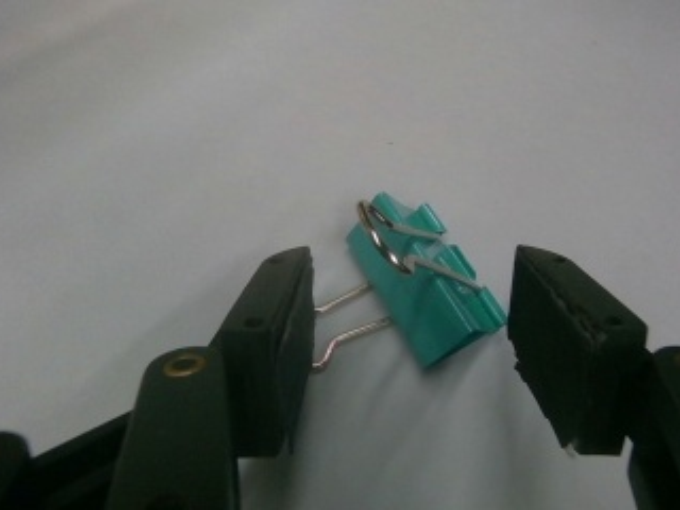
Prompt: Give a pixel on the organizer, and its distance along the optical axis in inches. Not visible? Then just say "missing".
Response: missing

